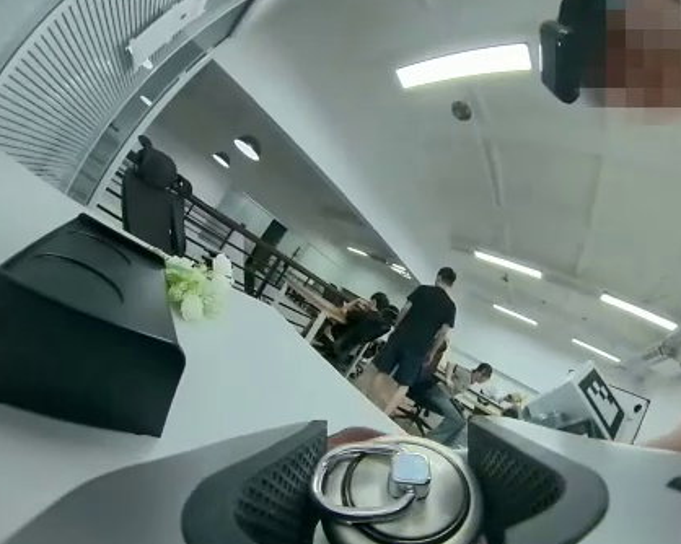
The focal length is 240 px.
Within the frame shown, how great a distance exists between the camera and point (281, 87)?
102.32 inches

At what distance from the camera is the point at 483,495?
0.054 m

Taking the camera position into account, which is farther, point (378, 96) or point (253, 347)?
point (378, 96)

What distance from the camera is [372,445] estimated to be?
0.239 ft

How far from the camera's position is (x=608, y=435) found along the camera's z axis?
0.255 feet

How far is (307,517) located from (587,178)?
4.037m

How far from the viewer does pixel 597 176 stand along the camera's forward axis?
2.031m

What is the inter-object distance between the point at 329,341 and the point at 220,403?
2627mm

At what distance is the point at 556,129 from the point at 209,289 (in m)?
3.638

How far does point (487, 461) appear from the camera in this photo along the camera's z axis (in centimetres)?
5.8

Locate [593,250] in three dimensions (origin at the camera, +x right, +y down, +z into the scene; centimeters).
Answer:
(410.6, -52.1, 275.9)

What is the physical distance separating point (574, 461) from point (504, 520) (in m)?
0.036

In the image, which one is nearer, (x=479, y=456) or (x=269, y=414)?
(x=479, y=456)

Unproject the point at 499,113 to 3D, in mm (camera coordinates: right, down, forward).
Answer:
(1862, -2094, 2449)

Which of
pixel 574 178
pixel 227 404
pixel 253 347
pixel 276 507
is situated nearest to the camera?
pixel 276 507

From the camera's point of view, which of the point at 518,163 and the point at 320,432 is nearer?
the point at 320,432

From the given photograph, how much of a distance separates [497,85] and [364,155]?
78.39 inches

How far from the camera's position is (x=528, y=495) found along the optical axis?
3.6 cm

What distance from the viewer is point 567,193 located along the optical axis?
2.539 meters

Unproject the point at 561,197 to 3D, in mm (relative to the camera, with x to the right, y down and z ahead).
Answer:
(3148, -1227, 2684)

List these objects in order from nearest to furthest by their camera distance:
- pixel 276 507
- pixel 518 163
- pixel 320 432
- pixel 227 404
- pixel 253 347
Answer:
pixel 276 507
pixel 320 432
pixel 227 404
pixel 253 347
pixel 518 163

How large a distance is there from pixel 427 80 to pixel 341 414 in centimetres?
262.6

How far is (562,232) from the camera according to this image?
3.055 meters
